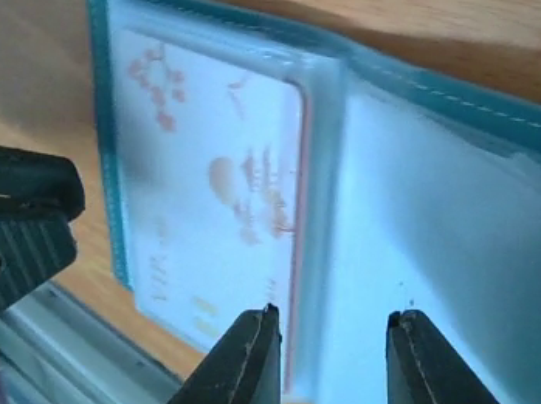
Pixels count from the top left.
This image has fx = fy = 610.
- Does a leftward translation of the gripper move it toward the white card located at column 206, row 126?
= Yes
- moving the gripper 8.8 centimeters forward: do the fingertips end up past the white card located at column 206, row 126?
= Yes
